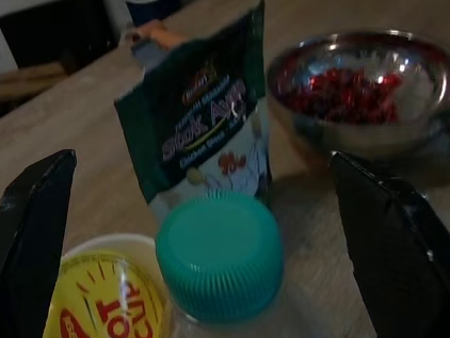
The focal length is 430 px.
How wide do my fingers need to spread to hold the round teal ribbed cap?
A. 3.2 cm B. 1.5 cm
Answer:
A. 3.2 cm
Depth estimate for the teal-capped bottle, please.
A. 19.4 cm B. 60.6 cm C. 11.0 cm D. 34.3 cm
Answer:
C. 11.0 cm
